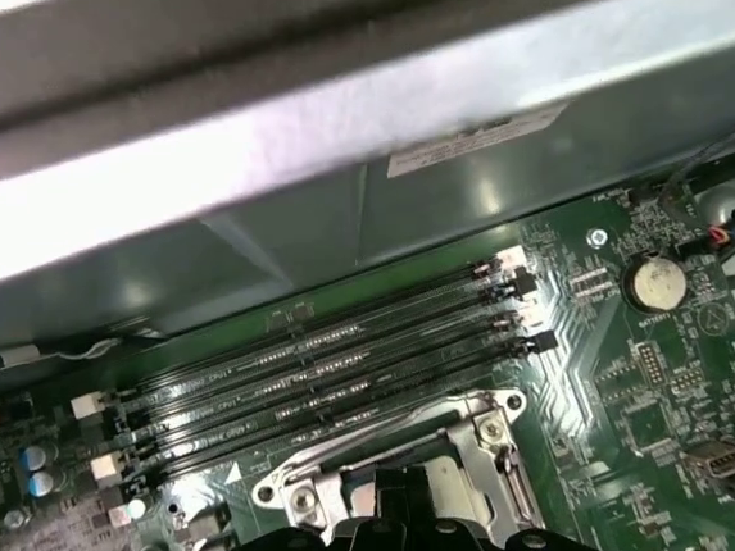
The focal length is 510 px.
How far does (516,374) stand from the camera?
0.185 metres

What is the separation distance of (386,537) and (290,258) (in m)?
0.069

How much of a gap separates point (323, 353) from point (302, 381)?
13mm

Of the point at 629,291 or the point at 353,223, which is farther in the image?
the point at 629,291

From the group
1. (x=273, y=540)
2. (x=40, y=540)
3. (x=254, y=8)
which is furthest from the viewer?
(x=40, y=540)

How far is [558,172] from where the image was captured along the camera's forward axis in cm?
13.8

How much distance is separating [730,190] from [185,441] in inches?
9.49

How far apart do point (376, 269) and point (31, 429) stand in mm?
133

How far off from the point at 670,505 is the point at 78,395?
0.218 m

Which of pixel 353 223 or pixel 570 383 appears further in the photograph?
pixel 570 383

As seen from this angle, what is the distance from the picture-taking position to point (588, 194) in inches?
7.62

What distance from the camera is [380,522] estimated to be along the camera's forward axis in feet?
0.357

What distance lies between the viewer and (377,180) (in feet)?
0.284

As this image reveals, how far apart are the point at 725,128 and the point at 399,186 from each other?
12.8cm

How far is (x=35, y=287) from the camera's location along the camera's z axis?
92 millimetres

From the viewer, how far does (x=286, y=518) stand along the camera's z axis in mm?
176

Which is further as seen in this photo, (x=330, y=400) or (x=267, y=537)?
(x=330, y=400)

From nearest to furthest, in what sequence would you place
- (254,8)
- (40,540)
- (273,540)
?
(254,8) → (273,540) → (40,540)

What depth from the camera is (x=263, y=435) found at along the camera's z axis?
7.03 inches

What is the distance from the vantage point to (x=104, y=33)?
0.037m

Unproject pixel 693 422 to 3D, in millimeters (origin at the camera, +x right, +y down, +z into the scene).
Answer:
(122, 55, 186)

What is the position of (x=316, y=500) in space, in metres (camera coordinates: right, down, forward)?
(-0.018, 0.077, 0.172)

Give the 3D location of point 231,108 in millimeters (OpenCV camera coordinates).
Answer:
(-10, -12, 38)
